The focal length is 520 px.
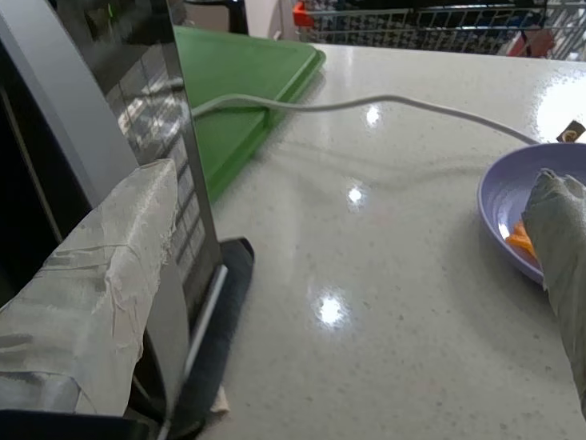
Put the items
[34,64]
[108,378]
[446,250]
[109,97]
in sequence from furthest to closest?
[446,250]
[109,97]
[34,64]
[108,378]

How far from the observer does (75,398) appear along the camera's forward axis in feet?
0.242

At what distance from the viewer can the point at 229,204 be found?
0.479 metres

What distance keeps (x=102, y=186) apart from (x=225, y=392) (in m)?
0.212

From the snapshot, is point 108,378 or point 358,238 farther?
point 358,238

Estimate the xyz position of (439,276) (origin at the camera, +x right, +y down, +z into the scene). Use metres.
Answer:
(0.113, 0.044, 0.400)

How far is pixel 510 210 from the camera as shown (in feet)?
1.470

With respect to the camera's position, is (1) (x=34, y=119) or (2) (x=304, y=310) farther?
(2) (x=304, y=310)

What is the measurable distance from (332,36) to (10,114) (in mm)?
1112

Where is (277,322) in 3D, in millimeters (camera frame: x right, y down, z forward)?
(-12, 74, 376)

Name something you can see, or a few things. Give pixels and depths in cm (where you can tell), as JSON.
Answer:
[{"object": "green cutting board", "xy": [237, 85], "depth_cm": 60.3}, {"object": "white cable", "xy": [394, 99]}]

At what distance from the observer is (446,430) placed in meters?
0.308

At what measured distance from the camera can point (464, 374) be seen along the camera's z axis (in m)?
0.336

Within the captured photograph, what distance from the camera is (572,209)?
106 mm

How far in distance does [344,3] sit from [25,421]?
3.820 feet

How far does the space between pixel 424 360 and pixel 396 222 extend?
0.139 meters

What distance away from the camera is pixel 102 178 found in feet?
0.548

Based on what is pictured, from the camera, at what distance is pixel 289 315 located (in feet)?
1.247
